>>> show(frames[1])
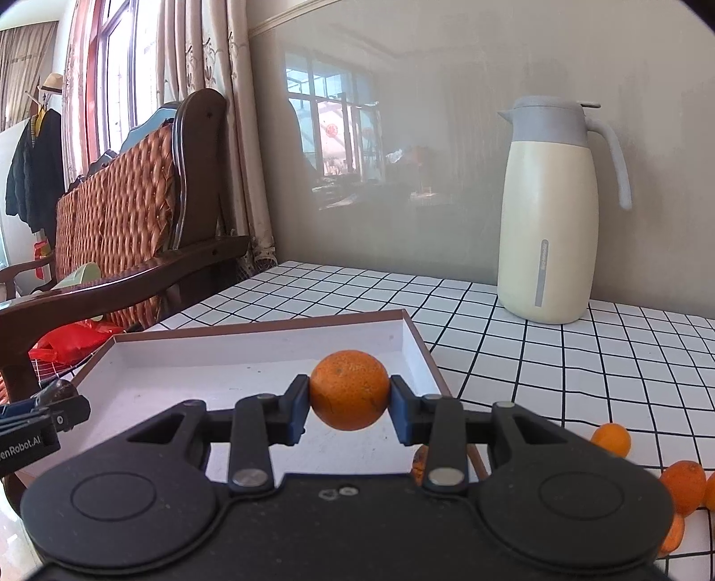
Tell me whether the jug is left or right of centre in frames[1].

right

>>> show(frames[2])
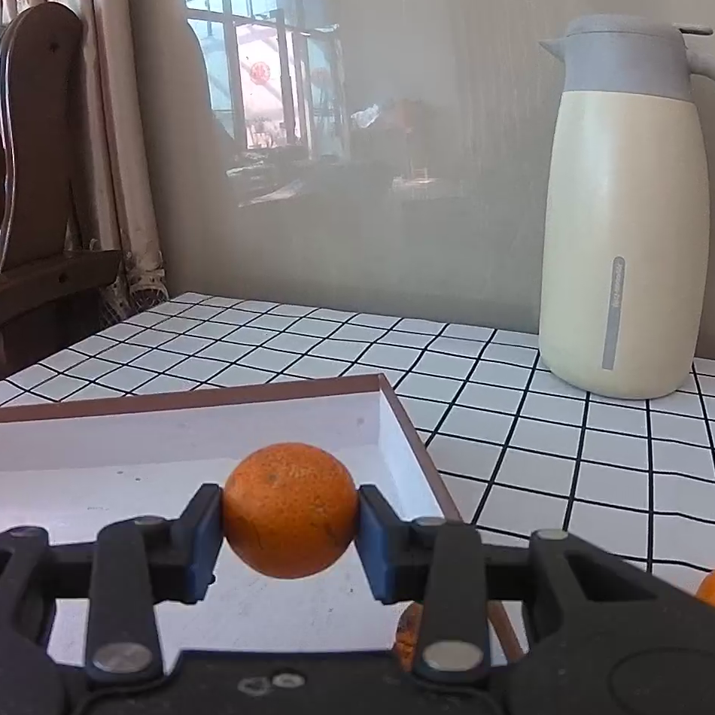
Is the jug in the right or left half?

right

